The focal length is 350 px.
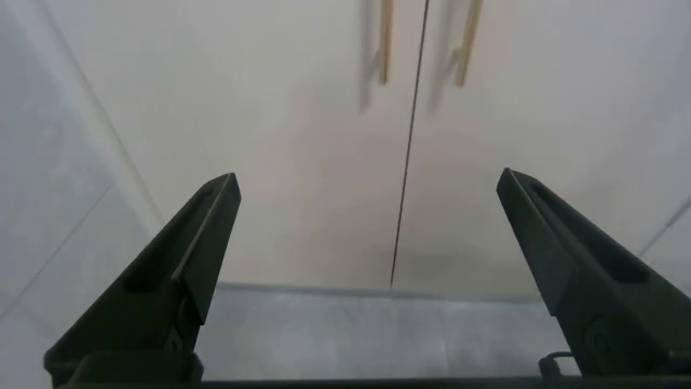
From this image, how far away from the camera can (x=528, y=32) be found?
37.4 centimetres

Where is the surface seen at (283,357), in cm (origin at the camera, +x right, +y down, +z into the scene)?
(-13.3, 34.0, 76.1)

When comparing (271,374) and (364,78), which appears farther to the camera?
(271,374)

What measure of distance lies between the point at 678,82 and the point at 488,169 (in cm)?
22.8

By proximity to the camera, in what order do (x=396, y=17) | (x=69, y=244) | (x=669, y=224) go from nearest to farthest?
(x=396, y=17) < (x=69, y=244) < (x=669, y=224)

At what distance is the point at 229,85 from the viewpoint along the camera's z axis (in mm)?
427

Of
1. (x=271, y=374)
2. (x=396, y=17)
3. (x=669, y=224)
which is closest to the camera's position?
(x=396, y=17)

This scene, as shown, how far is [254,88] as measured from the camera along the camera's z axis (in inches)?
16.87

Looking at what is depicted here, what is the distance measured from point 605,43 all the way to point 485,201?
0.829 ft

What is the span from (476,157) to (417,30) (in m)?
0.199

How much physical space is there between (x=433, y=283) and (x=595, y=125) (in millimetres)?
408

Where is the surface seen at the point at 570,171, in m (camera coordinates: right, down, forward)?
(0.325, -0.041, 0.504)

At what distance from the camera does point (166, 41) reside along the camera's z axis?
15.34 inches

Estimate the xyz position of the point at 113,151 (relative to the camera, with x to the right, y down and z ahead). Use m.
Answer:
(-0.330, -0.069, 0.500)

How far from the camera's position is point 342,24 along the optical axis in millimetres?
374

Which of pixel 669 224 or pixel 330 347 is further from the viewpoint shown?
pixel 330 347

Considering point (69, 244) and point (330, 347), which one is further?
point (330, 347)

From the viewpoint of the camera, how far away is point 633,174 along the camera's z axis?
50.6 centimetres

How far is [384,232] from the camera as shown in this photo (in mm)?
614

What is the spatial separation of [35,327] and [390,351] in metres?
0.610

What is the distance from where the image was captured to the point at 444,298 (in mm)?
840

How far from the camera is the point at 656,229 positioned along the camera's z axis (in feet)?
1.934

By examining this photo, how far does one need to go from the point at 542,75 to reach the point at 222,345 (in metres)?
0.777
